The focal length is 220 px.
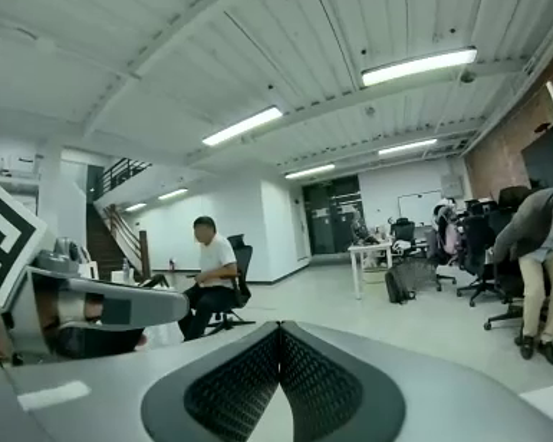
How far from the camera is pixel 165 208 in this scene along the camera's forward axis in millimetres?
5874

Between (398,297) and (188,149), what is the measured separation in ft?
13.767

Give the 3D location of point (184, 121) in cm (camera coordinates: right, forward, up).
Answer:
(-136.2, 292.7, 146.5)

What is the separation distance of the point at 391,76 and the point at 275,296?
3535 mm

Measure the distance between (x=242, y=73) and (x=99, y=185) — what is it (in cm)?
543.2

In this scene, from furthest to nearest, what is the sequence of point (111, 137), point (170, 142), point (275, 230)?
point (275, 230), point (170, 142), point (111, 137)

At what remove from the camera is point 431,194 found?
15.215 feet

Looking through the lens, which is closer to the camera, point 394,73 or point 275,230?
point 394,73

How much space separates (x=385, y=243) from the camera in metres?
2.773

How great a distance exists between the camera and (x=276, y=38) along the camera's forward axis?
1705 millimetres

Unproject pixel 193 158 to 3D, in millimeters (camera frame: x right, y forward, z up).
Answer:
(-1619, 4011, 1207)

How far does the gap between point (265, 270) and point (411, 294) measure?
9.557 ft

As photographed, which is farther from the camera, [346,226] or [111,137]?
[346,226]

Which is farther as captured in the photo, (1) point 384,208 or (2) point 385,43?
(1) point 384,208

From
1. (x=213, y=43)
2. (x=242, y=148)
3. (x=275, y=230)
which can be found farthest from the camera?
(x=275, y=230)

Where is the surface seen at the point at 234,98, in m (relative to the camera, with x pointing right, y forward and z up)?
(-0.552, 2.604, 1.600)

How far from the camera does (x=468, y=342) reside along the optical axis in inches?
48.45

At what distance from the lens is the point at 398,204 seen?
4.936 m

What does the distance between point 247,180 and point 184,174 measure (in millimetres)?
1609

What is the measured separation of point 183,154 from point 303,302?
137.58 inches

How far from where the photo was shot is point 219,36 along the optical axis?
1605 mm

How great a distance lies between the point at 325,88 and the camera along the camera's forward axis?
2536mm

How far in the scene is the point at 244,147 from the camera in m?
4.165
